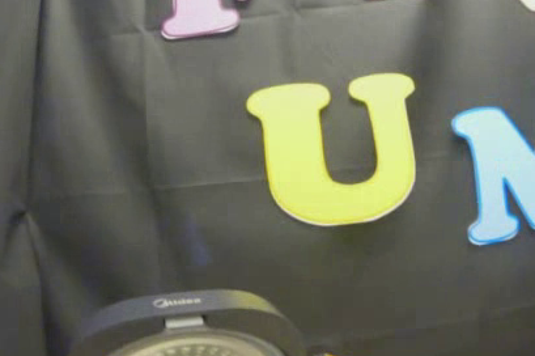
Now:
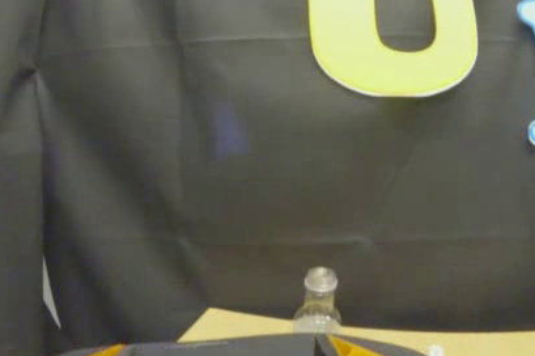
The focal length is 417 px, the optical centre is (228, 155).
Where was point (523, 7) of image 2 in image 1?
[457, 120]
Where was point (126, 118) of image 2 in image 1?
[112, 251]
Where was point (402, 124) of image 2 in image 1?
[354, 243]
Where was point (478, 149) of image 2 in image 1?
[423, 255]
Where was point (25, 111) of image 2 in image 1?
[22, 251]
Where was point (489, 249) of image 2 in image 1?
[444, 336]
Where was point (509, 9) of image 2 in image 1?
[445, 124]
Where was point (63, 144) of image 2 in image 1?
[57, 273]
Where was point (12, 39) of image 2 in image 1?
[3, 179]
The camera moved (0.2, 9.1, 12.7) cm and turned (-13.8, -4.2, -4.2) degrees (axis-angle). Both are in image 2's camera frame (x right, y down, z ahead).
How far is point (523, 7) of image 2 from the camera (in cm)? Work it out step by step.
Match in image 1: (457, 120)
Lens distortion: too large to triangulate
Estimated depth ≈ 60.1 cm
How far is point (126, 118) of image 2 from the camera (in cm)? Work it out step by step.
Match in image 1: (112, 251)
Lens distortion: too large to triangulate
Estimated depth ≈ 80.2 cm
